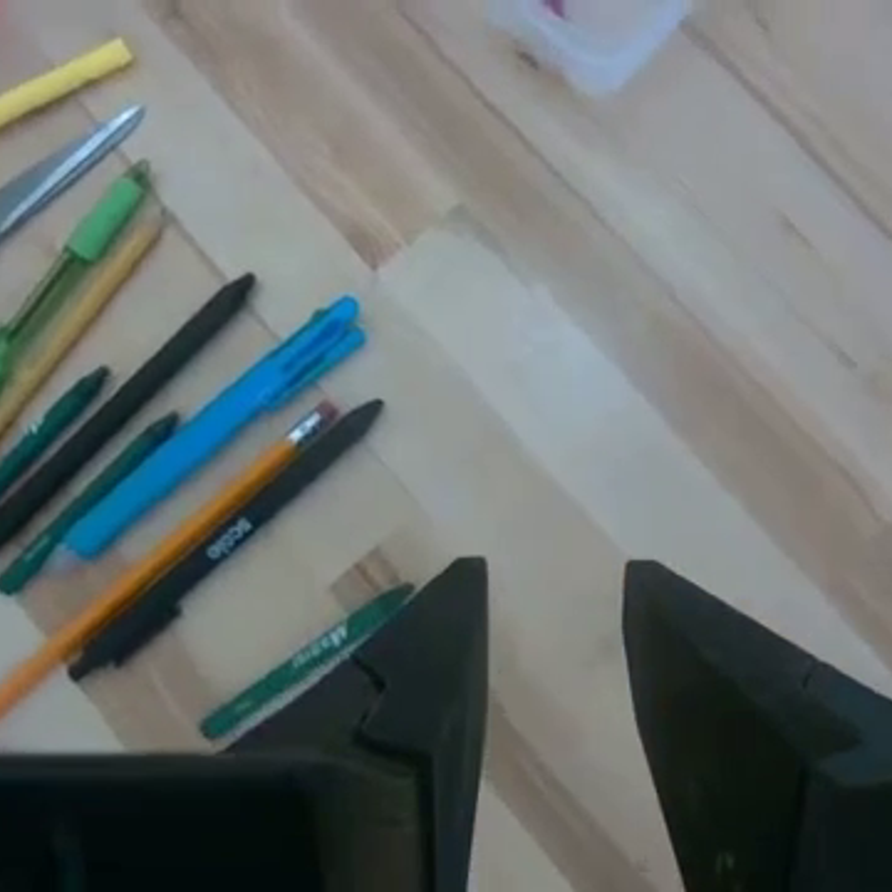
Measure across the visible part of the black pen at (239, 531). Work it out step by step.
Actual size ≈ 14.5 cm
Opposite edges: (79, 680), (378, 402)
Apparent size = √((378 − 79)² + (680 − 402)²) = 408 px
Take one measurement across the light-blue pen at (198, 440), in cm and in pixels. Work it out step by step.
Actual size ≈ 13.3 cm
Opposite edges: (65, 548), (357, 314)
Apparent size = √((357 − 65)² + (548 − 314)²) = 374 px
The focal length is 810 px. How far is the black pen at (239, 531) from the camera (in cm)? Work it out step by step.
Depth = focal length × actual size ÷ apparent size = 810 × 14.5 ÷ 408 = 28.8 cm
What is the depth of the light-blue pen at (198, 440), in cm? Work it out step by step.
Depth = focal length × actual size ÷ apparent size = 810 × 13.3 ÷ 374 = 28.8 cm
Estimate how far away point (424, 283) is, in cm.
30.6
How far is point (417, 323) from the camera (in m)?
0.30
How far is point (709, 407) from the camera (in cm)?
29.6
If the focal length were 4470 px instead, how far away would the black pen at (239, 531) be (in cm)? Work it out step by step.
Depth = focal length × actual size ÷ apparent size = 4470 × 14.5 ÷ 408 = 158.9 cm
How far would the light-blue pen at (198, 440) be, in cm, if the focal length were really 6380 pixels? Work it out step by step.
Depth = focal length × actual size ÷ apparent size = 6380 × 13.3 ÷ 374 = 226.9 cm
